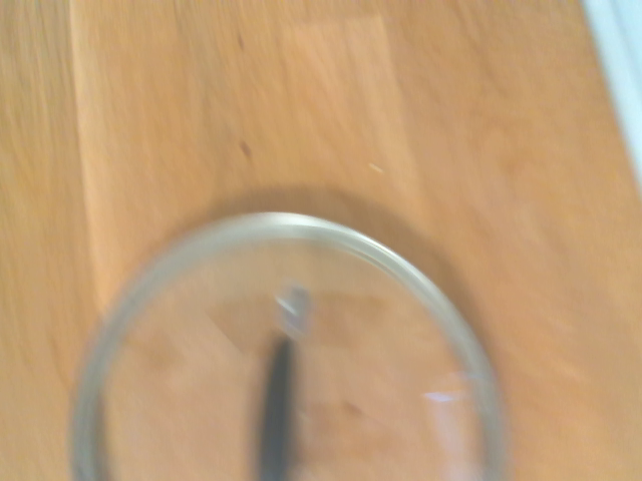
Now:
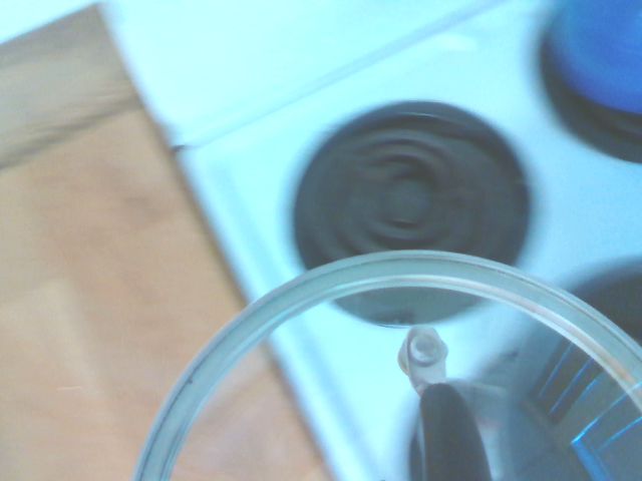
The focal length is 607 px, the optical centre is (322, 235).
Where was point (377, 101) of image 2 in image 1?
out of view
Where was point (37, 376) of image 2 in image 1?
[314, 134]
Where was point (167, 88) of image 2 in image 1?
out of view
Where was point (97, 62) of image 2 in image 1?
out of view
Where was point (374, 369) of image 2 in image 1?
out of view
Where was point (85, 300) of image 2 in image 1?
[397, 56]
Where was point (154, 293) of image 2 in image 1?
[493, 79]
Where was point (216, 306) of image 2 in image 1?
[576, 126]
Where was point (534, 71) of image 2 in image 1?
out of view
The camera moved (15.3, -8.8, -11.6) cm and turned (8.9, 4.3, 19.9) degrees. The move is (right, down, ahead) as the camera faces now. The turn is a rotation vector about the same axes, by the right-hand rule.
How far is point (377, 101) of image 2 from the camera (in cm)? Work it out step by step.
Match in image 1: out of view, so can't triangulate
Depth ≈ 47.9 cm
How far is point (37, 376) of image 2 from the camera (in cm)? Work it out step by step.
Match in image 1: (314, 134)
Lens distortion: small
Corrected for the turn = (314, 134) rotated by (-8.9, -4.3, -19.9) degrees = (252, 244)
Shift in x = 252 - 37 = 215 px
Pixels from centre = 252 - 322 = -70 px
Depth = (focal length * move right - pixels from centre * move ahead) / shift = (607 * 15.3 - (-70) * (-11.6)) / 215 = (9287.1 - 812) / 215 = 8475.1 / 215 = 39.4 cm
